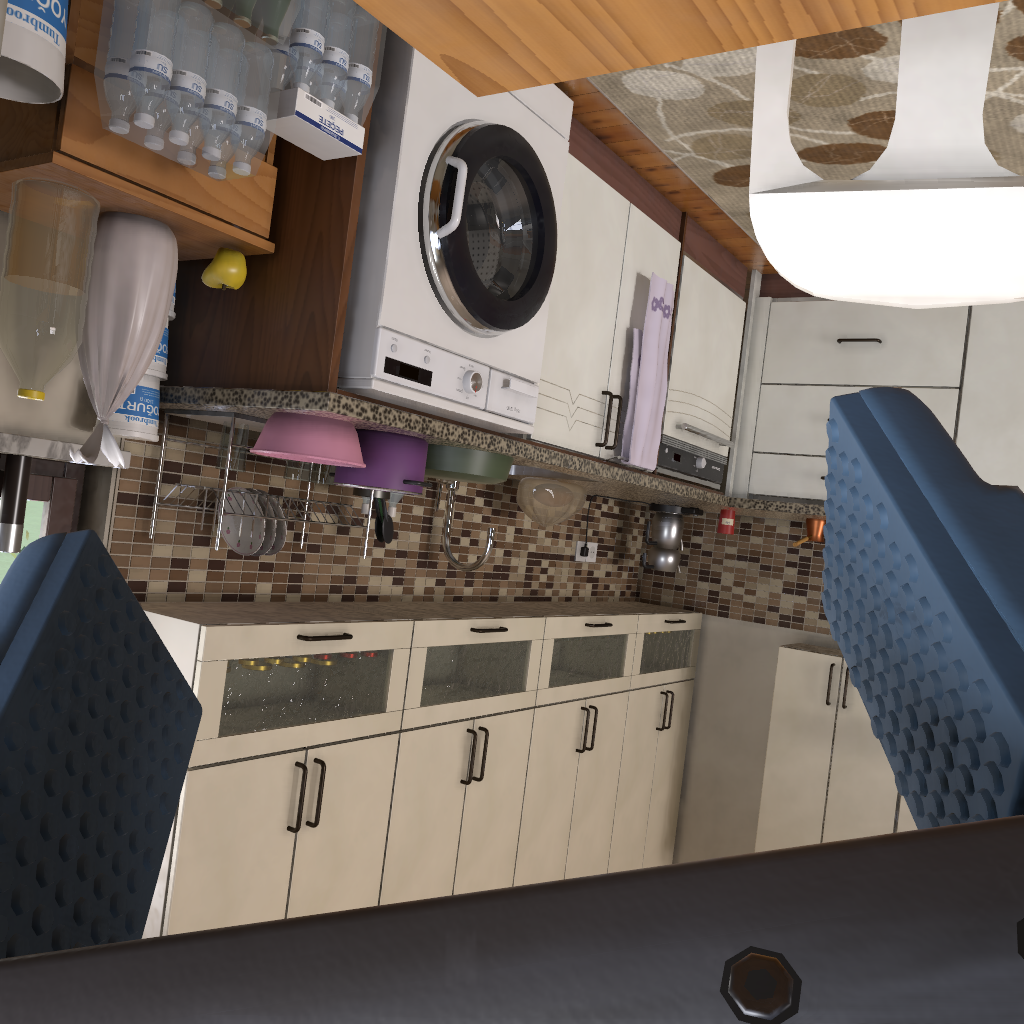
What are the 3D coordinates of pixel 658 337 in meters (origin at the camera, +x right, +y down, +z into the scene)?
(0.437, -0.520, 2.802)

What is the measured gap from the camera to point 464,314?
1992 mm

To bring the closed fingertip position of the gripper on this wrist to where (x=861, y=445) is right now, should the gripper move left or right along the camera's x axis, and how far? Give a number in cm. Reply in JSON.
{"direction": "right", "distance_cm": 4.4}

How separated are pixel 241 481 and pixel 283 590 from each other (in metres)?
0.335

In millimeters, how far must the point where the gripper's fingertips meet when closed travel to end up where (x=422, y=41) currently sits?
663

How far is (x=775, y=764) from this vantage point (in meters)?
3.683

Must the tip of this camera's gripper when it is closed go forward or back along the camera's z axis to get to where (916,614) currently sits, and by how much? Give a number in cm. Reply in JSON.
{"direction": "back", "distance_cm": 3.6}

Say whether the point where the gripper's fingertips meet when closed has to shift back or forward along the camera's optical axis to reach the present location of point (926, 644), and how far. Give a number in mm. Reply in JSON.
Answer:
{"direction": "back", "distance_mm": 36}

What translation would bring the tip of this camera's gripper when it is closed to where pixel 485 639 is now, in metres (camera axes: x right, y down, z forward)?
(-0.074, 0.369, 2.653)

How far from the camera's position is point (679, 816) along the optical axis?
4185mm

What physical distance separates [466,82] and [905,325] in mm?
2919

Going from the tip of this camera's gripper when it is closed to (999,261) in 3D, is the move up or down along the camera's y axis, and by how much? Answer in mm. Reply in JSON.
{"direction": "up", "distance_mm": 255}

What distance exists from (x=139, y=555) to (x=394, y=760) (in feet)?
2.763

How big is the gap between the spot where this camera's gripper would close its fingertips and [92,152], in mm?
1698

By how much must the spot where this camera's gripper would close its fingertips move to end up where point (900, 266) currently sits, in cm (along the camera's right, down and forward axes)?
(40.3, -26.0, 83.3)

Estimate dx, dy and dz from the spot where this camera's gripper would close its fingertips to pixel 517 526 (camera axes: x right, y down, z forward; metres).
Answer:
(0.025, 0.046, 3.351)

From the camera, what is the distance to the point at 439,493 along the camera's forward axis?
2946 millimetres

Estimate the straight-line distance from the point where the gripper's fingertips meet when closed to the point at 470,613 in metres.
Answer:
2.746

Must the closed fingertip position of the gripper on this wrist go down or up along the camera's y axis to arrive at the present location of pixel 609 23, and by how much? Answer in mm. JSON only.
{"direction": "up", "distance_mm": 337}

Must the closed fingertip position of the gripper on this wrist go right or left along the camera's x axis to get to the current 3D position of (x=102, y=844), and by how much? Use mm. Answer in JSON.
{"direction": "left", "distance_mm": 44}
